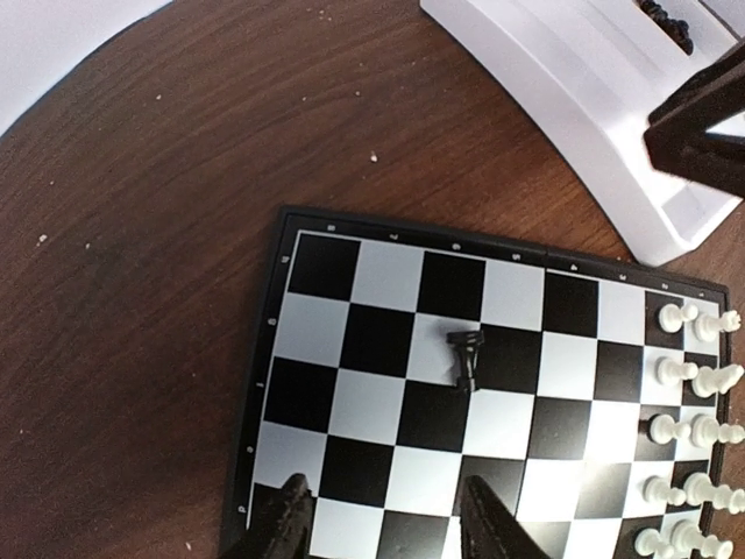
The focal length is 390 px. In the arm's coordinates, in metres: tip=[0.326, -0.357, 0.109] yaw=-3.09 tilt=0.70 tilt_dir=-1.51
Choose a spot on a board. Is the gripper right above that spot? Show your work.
Board: at (353, 404)
Spot straight below the gripper: (386, 454)
Offset right in the image ≈ -0.016 m
Offset up in the image ≈ 0.023 m
Image right, in the arm's axes = (cos(yaw), sin(yaw)) = (cos(-3.09), sin(-3.09)) = (-0.999, -0.052)
Image up, in the arm's axes = (-sin(yaw), cos(yaw)) = (0.052, -0.999)
Move = offset right × image right + offset up × image up = -0.016 × (-0.999, -0.052) + 0.023 × (0.052, -0.999) = (0.017, -0.022) m
New position = tip + move = (0.326, -0.357) + (0.017, -0.022) = (0.343, -0.379) m
Length of the move = √(0.017² + (-0.022)²) = 0.028 m
Lined up (within 0.02 m)? 0.028 ≥ 0.02, so no
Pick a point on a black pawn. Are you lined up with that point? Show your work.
Black pawn: at (467, 342)
Spot straight below the gripper: (386, 454)
Offset right in the image ≈ 0.036 m
Offset up in the image ≈ 0.050 m
Image right, in the arm's axes = (cos(yaw), sin(yaw)) = (cos(-3.09), sin(-3.09)) = (-0.999, -0.052)
Image up, in the arm's axes = (-sin(yaw), cos(yaw)) = (0.052, -0.999)
Move = offset right × image right + offset up × image up = 0.036 × (-0.999, -0.052) + 0.050 × (0.052, -0.999) = (-0.033, -0.052) m
New position = tip + move = (0.326, -0.357) + (-0.033, -0.052) = (0.293, -0.409) m
Length of the move = √((-0.033)² + (-0.052)²) = 0.062 m
Lined up (within 0.02 m)? 0.062 ≥ 0.02, so no
